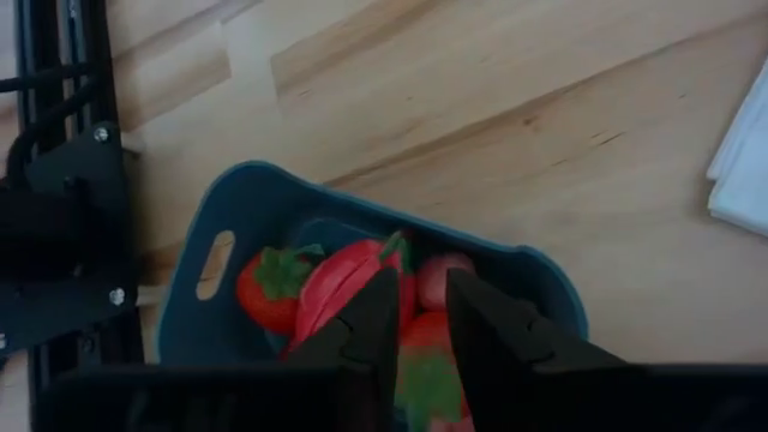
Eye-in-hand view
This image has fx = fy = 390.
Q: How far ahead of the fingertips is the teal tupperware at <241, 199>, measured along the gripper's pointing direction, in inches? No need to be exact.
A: 3 inches.
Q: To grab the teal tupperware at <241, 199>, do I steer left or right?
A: Left.
